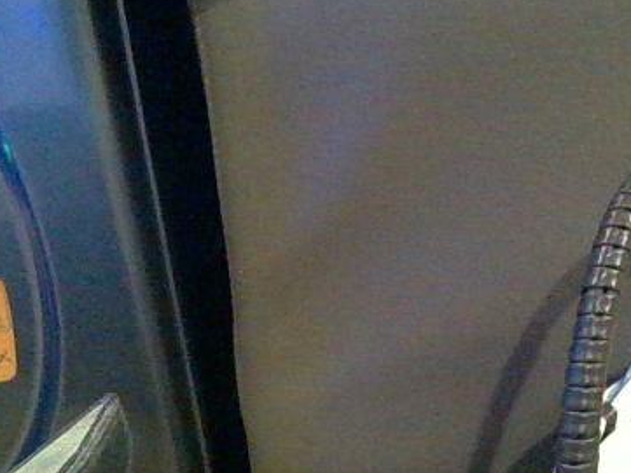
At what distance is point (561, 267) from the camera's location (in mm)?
298

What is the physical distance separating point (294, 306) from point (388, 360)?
0.052 meters

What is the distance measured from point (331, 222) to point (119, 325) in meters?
0.110

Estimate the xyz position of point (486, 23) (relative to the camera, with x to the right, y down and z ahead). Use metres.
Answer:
(0.064, -0.080, 0.260)

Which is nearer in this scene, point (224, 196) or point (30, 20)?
point (30, 20)

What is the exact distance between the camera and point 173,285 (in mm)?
329

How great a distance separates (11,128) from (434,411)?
0.744 feet

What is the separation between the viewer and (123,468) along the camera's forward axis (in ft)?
0.335

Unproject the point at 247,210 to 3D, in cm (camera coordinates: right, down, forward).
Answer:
(-3.0, -1.1, 30.7)

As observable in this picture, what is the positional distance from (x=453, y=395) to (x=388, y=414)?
0.110ft

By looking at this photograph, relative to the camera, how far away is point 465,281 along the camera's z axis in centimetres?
30.5

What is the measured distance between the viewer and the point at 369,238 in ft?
0.988

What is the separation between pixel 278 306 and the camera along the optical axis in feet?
1.061

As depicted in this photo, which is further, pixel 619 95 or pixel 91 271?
pixel 91 271

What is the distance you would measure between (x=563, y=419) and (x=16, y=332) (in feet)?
0.847

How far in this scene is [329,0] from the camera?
26.2 centimetres

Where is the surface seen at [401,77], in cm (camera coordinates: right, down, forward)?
(3.3, -6.2, 27.1)

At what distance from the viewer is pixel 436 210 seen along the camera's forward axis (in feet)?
0.959

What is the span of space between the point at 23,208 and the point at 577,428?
0.777 feet

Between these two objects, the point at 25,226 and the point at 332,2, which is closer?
the point at 332,2

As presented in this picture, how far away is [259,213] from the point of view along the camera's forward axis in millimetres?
306
